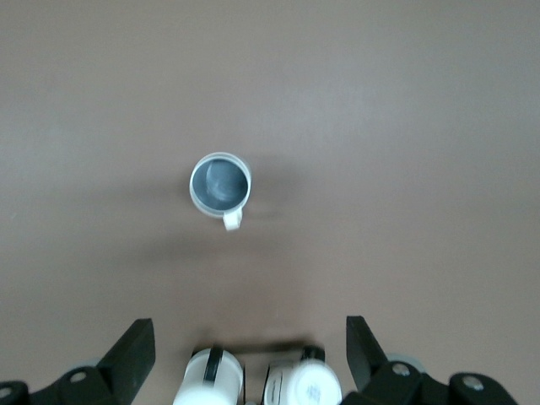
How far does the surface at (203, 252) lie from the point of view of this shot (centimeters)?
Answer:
55.5 centimeters
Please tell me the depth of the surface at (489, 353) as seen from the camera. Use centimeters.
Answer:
58.8 centimeters
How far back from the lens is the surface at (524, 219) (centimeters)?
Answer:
54.3 centimeters
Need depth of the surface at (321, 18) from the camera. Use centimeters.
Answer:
48.6 centimeters
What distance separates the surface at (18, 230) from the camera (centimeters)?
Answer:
54.7 centimeters
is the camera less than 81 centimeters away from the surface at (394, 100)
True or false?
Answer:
true
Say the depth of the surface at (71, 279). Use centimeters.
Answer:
56.4 centimeters
